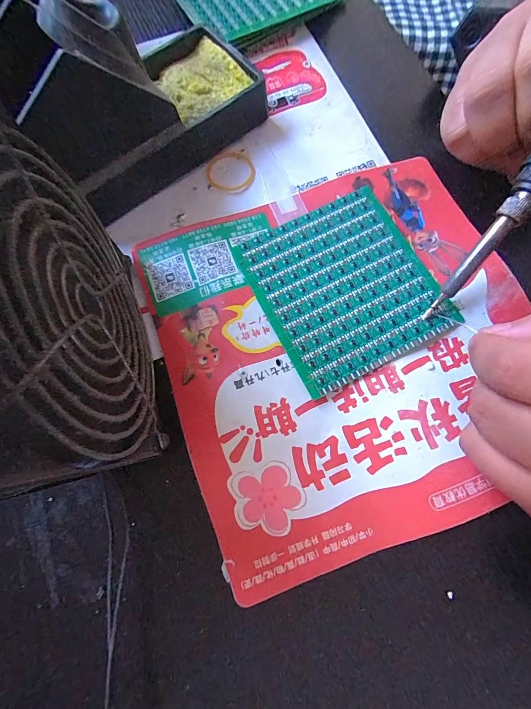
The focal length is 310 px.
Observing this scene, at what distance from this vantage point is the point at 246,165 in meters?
0.21

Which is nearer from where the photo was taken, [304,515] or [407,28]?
[304,515]

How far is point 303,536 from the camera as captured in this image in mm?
148

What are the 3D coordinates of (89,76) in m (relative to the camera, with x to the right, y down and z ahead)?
(-0.081, -0.128, 0.142)

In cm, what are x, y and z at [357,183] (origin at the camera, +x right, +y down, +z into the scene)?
(5.8, -10.8, 19.5)

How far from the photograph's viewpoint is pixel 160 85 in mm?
203

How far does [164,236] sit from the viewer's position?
0.19m

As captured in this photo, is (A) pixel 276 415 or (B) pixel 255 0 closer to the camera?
(A) pixel 276 415

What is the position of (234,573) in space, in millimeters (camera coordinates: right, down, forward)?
(-14, 102, 143)

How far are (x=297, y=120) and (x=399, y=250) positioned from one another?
122 mm

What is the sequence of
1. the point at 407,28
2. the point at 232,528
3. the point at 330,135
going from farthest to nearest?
the point at 407,28
the point at 330,135
the point at 232,528

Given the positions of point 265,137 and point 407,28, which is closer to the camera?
point 265,137

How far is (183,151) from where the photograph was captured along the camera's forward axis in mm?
191

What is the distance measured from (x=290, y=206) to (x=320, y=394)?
4.71 inches

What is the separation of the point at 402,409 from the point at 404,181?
0.479ft

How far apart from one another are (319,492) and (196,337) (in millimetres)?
103

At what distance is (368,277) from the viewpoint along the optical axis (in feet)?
0.58

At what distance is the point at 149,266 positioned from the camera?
183 mm

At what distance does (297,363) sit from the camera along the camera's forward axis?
0.17 metres

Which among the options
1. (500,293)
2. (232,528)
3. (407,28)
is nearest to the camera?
(232,528)

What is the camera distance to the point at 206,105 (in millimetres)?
196

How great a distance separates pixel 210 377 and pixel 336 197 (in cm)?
13.4

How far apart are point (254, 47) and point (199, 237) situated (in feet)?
0.55
